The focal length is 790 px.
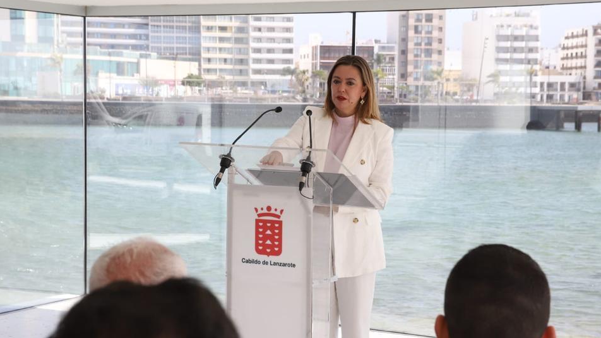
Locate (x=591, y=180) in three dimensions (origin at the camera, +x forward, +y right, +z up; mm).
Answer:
(5978, 2177, -85)

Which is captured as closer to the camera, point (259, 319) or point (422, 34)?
point (259, 319)

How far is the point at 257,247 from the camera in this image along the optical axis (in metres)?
3.16

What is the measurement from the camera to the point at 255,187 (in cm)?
317

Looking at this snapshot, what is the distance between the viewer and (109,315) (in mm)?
753

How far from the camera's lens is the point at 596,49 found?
577cm

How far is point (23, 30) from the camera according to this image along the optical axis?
6.18 meters

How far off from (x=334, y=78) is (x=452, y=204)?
10.1 ft

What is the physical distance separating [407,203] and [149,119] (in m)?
2.27

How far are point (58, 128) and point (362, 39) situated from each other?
265 centimetres

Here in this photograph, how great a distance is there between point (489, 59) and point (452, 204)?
1.28 meters

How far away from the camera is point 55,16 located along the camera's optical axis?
6.34 metres

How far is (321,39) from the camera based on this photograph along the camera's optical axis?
20.0 feet

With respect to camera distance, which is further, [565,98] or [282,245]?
[565,98]

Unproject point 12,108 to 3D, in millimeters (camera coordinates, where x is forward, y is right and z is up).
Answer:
(6308, -2294, 483)

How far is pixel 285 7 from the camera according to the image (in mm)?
5911

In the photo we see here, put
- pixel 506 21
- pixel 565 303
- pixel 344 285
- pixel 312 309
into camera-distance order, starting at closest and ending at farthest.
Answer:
1. pixel 312 309
2. pixel 344 285
3. pixel 506 21
4. pixel 565 303

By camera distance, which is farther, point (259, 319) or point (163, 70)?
point (163, 70)

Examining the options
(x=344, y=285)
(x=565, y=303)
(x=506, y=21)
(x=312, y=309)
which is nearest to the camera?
(x=312, y=309)

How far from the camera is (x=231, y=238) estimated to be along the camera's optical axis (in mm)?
3202

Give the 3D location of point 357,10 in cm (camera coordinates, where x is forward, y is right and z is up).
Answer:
(577, 41, 115)

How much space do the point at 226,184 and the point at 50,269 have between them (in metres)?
3.92

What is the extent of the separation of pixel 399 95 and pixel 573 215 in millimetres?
1659
